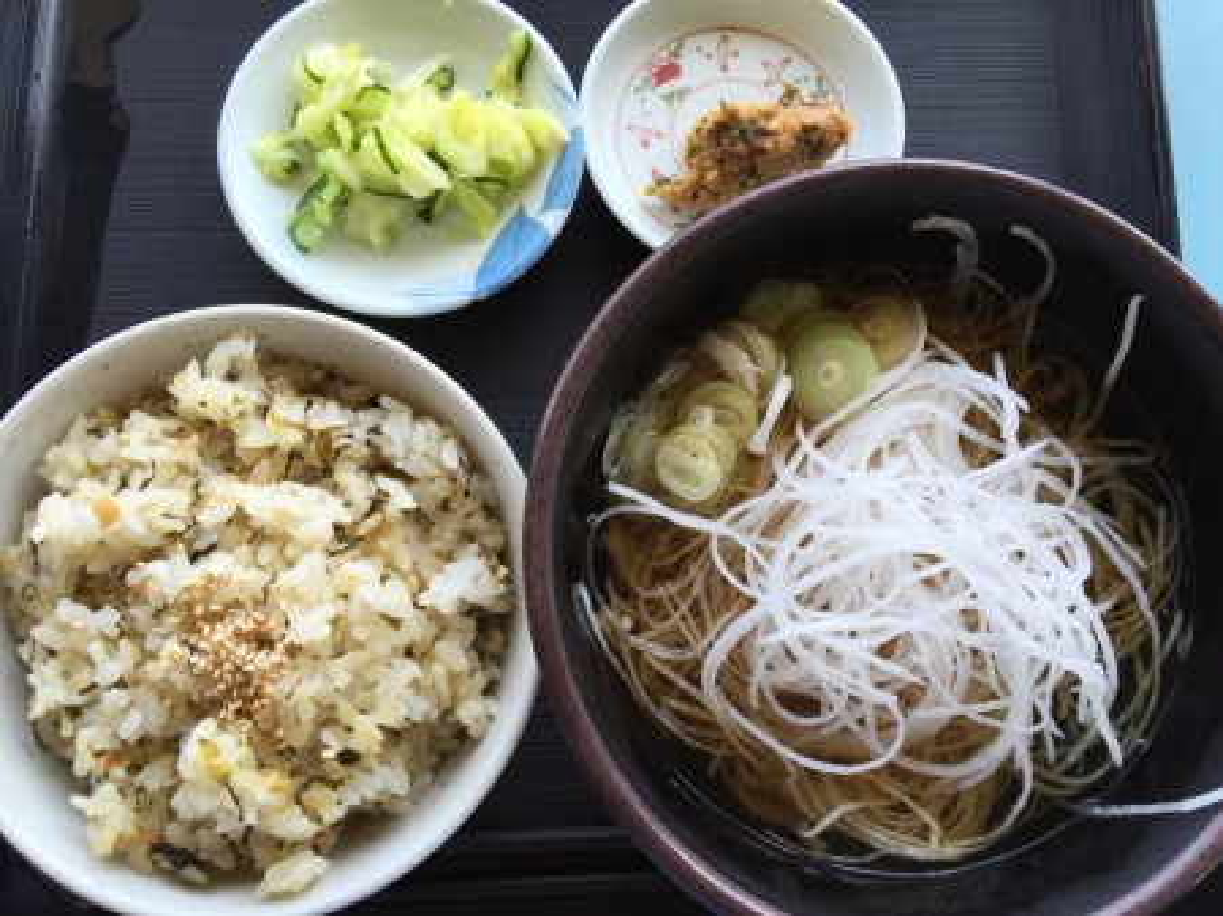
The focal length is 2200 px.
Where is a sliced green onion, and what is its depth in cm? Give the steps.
Pixel: (830, 368)
Endpoints: (808, 417), (849, 324)
Apparent span = √((849 - 808)² + (417 - 324)²) = 102 px
Physical span ≈ 2.3 cm
Depth = focal length · physical span / apparent span = 2200 · 2.3 / 102 = 49.6 cm
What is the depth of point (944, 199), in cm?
48.0
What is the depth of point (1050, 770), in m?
0.499
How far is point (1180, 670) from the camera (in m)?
0.499
